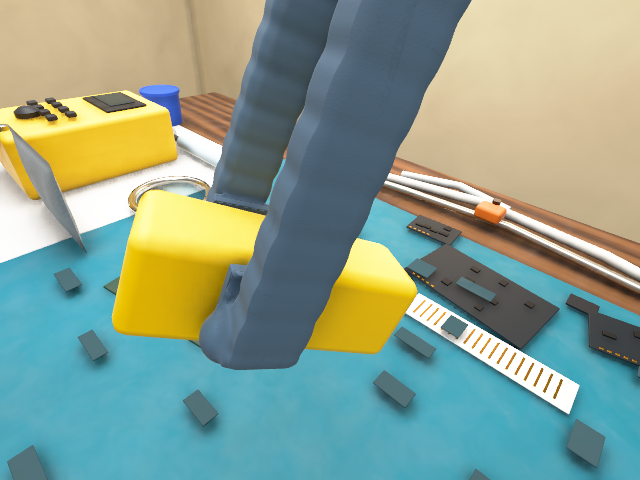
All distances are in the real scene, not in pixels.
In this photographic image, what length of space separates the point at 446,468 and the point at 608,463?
6.65 inches

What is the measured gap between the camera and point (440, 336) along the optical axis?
0.489m

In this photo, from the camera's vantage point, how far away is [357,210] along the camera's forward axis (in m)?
0.131

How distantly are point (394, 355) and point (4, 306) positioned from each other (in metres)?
0.537

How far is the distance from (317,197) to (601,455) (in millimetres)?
451

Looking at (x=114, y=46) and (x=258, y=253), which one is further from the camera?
(x=114, y=46)

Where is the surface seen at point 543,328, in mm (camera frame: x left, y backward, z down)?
(-317, -509, 125)

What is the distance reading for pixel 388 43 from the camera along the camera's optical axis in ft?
0.340

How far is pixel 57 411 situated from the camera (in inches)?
15.09

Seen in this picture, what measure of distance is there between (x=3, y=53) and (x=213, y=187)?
99.94 inches

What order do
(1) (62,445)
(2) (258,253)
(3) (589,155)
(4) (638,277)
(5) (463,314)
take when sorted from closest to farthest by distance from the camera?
(2) (258,253), (1) (62,445), (5) (463,314), (4) (638,277), (3) (589,155)

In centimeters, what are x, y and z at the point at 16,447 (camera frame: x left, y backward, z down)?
(29.8, -35.3, 20.4)

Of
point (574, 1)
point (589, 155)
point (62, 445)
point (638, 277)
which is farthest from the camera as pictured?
point (589, 155)

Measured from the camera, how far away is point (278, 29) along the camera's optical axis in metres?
0.172

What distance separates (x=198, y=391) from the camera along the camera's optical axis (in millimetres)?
395

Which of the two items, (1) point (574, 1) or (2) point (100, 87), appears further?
(2) point (100, 87)

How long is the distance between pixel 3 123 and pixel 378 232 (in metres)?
0.761

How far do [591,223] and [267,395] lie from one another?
147.0 cm

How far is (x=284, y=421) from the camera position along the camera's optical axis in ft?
1.264

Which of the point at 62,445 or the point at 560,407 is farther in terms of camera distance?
the point at 560,407

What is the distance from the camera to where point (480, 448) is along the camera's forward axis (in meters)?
0.372

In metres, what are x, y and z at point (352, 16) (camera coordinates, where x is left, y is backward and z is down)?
(-0.009, -0.099, -0.062)

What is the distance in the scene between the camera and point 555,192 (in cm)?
140.5
